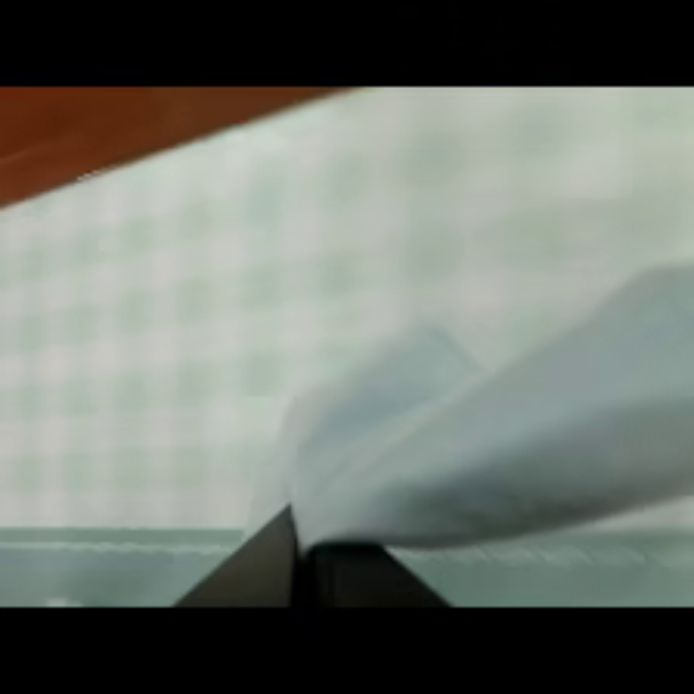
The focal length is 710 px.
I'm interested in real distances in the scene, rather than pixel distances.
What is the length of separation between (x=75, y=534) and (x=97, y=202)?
35.1 cm

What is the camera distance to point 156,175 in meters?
0.705

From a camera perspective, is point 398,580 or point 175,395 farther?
point 175,395

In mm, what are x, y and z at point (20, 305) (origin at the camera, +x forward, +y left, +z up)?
(809, 320, 92)

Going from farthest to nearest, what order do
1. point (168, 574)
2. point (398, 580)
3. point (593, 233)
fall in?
point (168, 574) > point (593, 233) > point (398, 580)

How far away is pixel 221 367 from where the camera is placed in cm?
65.6

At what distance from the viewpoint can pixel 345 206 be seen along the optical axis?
0.591 m

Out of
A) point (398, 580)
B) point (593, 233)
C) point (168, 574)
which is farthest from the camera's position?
point (168, 574)

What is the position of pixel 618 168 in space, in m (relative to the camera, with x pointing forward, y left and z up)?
(0.484, -0.215, 0.147)

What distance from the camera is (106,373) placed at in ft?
2.406

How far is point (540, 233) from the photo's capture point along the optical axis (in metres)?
0.507

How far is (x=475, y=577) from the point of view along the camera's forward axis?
0.519 metres

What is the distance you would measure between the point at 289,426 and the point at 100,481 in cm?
23.9

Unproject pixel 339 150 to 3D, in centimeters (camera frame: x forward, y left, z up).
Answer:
(59.5, -3.2, 19.7)

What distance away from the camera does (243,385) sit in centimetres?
64.3

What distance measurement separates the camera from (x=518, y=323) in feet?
1.689

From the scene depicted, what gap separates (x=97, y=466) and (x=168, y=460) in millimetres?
98

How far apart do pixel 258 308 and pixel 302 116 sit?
170mm

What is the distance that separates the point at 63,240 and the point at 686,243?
600mm

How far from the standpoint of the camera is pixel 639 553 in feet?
1.532

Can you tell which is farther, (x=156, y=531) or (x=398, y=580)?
(x=156, y=531)

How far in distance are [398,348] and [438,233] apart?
0.307 ft
